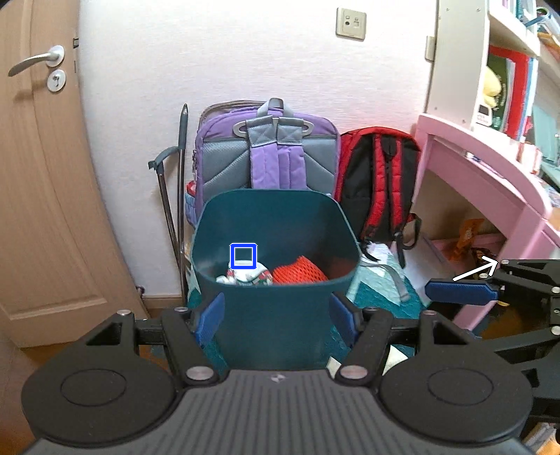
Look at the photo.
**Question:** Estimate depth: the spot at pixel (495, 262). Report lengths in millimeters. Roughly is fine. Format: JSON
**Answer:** {"result_mm": 432}

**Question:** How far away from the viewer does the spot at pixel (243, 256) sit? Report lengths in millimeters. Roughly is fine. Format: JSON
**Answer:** {"result_mm": 531}

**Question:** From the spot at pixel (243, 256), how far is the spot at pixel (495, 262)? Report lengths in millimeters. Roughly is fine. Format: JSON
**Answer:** {"result_mm": 565}

